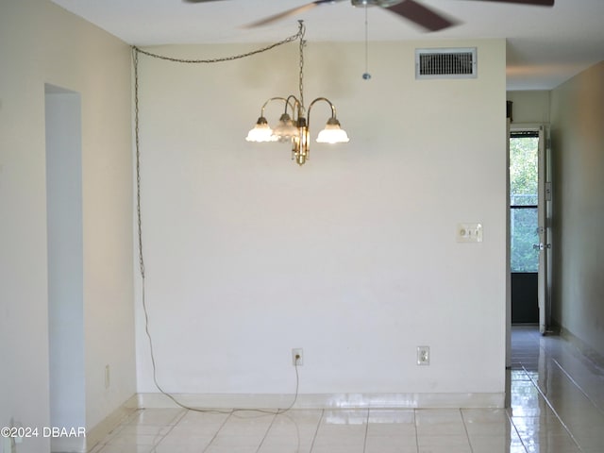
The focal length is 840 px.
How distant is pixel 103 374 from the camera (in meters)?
4.86

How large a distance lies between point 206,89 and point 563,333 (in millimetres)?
4511

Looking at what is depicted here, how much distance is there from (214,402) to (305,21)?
8.18ft

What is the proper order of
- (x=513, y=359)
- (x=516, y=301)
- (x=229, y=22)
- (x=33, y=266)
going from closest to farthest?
(x=33, y=266), (x=229, y=22), (x=513, y=359), (x=516, y=301)

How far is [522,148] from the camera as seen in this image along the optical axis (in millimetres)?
8758

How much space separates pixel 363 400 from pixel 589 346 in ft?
8.56

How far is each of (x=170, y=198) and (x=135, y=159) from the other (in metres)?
0.34

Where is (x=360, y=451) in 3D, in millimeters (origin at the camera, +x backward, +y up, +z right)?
(-4516, -1216, 314)

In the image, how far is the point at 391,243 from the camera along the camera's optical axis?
536 centimetres

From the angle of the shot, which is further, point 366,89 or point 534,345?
point 534,345

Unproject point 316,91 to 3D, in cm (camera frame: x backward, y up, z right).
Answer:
(-534, 87, 9)

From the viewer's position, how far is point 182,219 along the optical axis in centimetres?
543

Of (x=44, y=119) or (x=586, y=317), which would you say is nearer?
(x=44, y=119)

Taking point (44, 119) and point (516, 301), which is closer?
point (44, 119)

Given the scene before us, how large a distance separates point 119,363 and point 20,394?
143 cm

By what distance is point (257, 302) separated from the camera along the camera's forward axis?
5422 mm

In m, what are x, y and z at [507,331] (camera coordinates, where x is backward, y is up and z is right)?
(-6.73, -0.85, 1.65)

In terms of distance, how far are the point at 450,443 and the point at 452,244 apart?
1.29m

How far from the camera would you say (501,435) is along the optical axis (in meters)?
4.79

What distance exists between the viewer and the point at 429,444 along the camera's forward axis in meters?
4.64

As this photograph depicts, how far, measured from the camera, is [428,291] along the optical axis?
536 centimetres

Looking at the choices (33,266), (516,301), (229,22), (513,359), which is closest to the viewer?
(33,266)

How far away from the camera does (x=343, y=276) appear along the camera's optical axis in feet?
17.7
